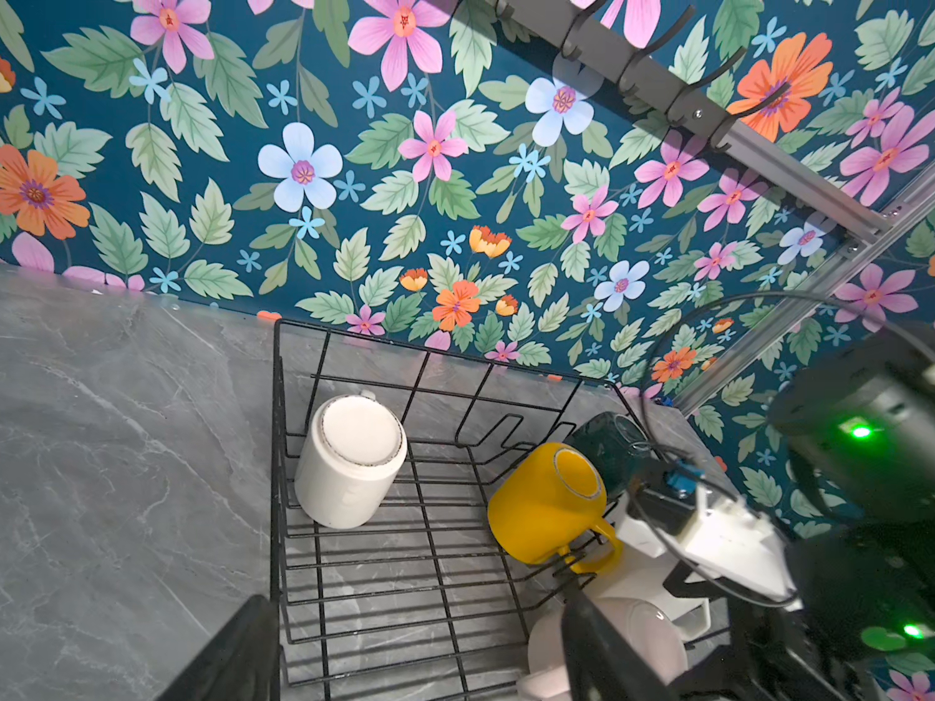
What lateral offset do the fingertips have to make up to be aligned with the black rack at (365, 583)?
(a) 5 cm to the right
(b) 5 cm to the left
b
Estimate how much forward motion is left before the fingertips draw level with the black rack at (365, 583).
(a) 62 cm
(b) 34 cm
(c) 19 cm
c
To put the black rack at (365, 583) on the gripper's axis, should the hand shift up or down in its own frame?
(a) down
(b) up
a
